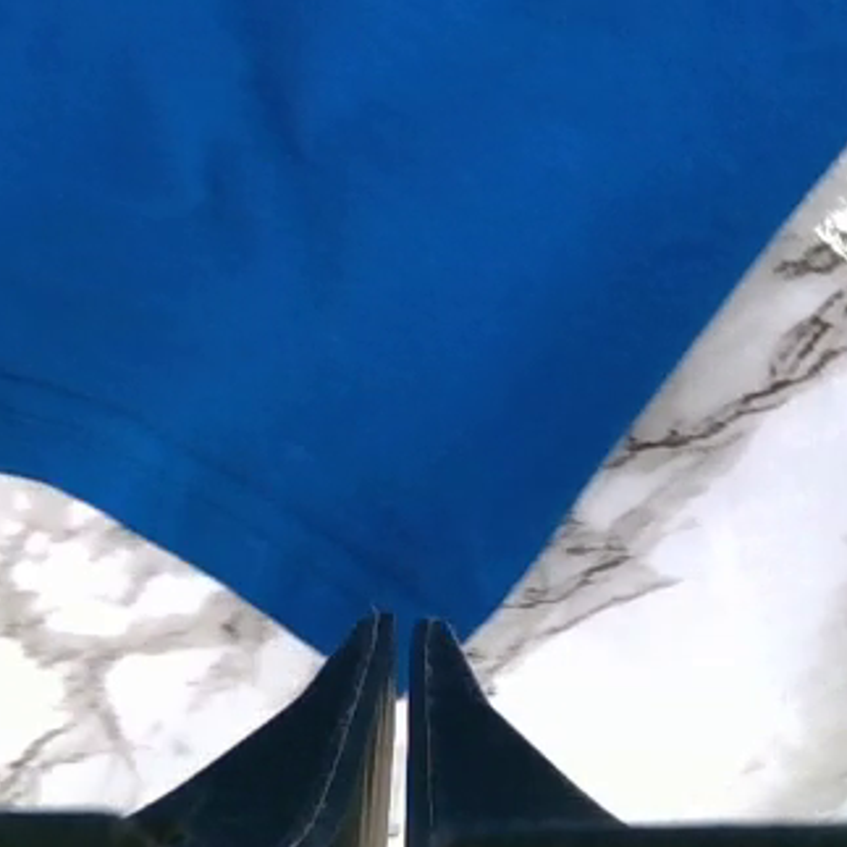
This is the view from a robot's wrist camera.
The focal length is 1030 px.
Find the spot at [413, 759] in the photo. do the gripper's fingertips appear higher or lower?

higher

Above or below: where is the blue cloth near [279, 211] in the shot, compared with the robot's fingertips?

above

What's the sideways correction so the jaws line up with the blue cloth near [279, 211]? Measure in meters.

0.020 m left

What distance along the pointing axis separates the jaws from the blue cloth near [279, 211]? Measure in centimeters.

5.8 cm

